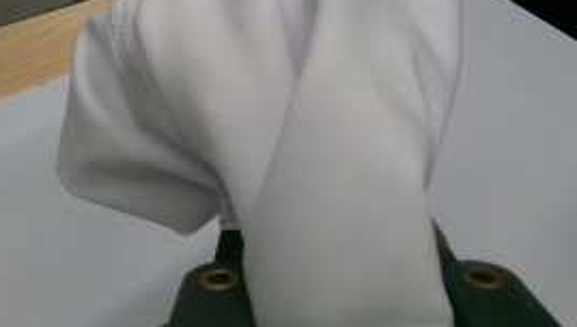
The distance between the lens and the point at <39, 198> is 23.9cm.
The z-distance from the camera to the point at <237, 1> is 8.6cm.
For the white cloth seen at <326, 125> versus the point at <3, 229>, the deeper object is the point at <3, 229>.
